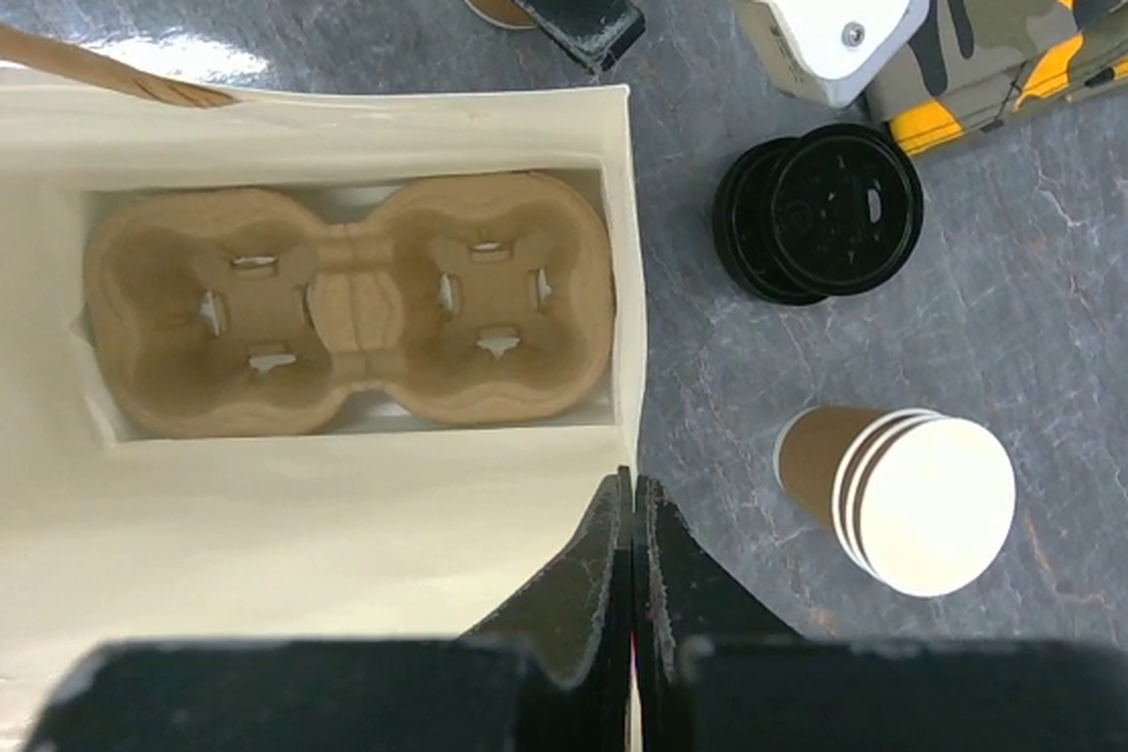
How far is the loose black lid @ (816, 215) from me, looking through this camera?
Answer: 43.3 centimeters.
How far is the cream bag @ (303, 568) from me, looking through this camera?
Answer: 27.3 centimeters.
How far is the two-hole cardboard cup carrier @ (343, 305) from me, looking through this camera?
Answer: 32.6 centimeters.
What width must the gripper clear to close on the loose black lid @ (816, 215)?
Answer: 8.5 centimeters.
